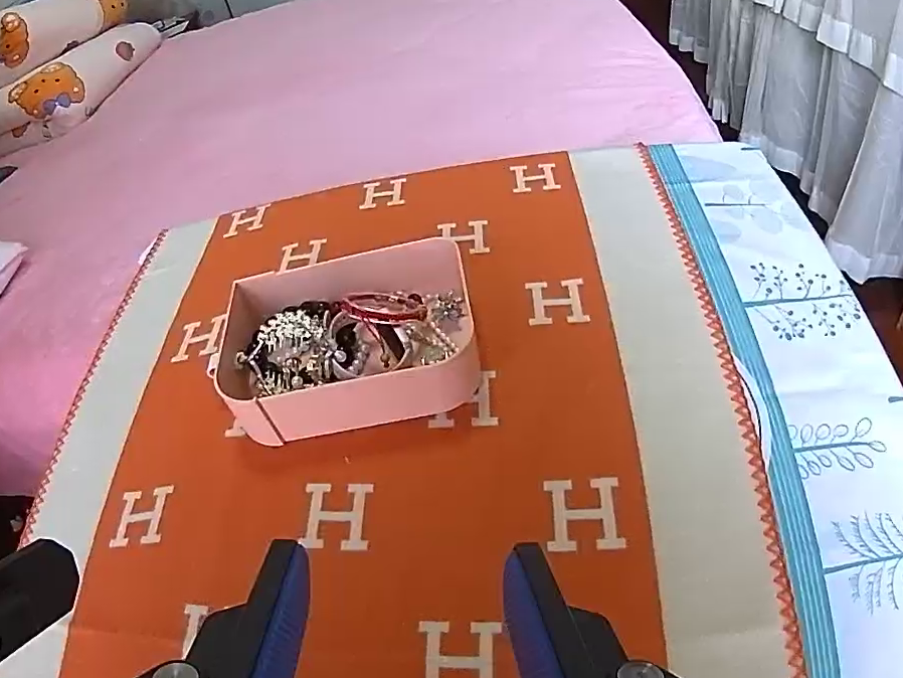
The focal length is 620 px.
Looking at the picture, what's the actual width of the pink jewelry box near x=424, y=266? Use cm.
It's about 19.2 cm across.
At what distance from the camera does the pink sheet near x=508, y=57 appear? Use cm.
105.0 cm or so.
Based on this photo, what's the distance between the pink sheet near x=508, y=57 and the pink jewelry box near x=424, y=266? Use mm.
844 mm
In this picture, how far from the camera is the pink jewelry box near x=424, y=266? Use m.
Maybe 0.462 m.
